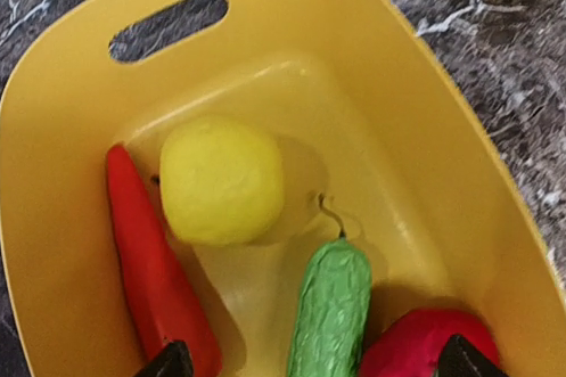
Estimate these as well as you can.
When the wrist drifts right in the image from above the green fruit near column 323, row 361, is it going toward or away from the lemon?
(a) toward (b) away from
(b)
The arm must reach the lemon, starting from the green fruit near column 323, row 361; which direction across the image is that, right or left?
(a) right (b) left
(b)
